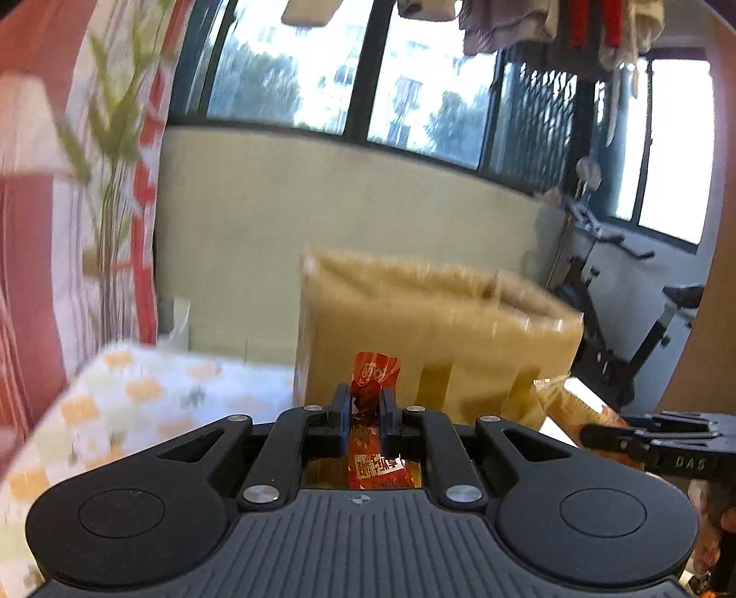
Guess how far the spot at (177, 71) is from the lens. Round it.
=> 1.16 m
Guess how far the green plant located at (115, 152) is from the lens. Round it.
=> 0.45 m
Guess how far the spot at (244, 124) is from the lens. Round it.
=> 1.30 m
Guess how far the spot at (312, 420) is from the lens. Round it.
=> 0.10 m
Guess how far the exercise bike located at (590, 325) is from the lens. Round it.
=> 1.41 m
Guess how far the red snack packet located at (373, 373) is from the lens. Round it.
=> 0.15 m
